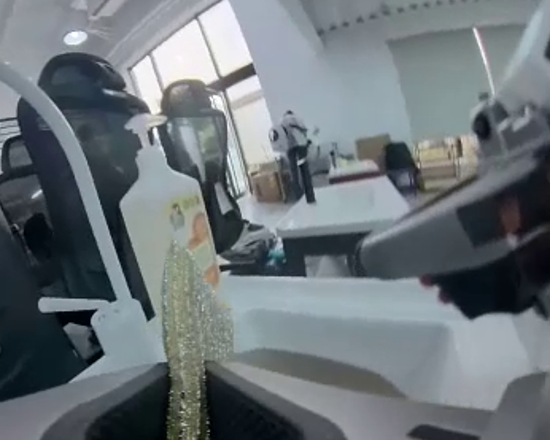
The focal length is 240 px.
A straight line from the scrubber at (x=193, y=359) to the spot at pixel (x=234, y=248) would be 1498 millimetres long.
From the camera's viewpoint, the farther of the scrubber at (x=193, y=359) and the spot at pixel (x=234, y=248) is the spot at pixel (x=234, y=248).
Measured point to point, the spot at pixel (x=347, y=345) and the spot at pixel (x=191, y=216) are 263 millimetres apart.
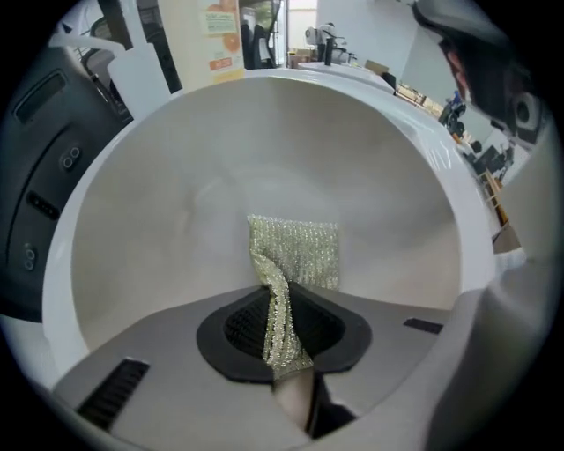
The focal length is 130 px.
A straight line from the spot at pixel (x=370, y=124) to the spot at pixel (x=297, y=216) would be 122 millimetres long.
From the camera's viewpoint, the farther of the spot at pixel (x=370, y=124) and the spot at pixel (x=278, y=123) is the spot at pixel (x=278, y=123).
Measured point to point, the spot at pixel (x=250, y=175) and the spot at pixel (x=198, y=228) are 85 millimetres apart.
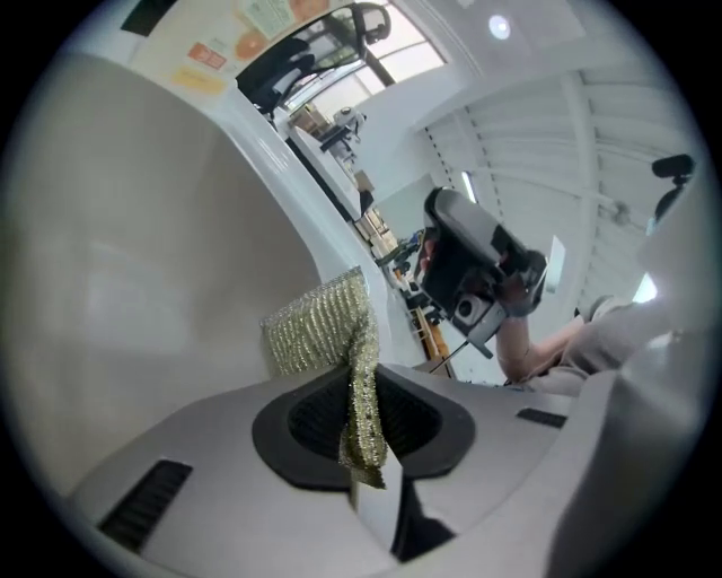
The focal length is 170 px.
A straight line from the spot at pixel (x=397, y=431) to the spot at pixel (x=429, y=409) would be 33 millimetres long.
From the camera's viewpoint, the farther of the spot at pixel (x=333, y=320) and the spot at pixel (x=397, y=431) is the spot at pixel (x=333, y=320).
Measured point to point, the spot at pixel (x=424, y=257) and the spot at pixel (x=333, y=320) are 112 millimetres apart.
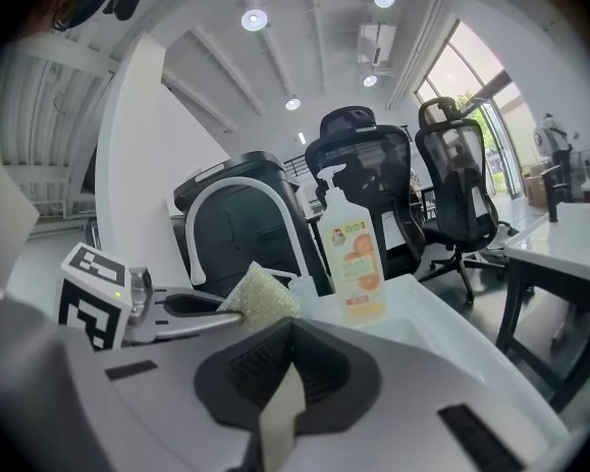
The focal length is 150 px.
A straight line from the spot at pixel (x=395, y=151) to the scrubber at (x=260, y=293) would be 784 millimetres long.
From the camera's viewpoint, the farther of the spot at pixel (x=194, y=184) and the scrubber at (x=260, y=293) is the spot at pixel (x=194, y=184).
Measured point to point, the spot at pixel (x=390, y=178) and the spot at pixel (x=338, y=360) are 758 millimetres apart.
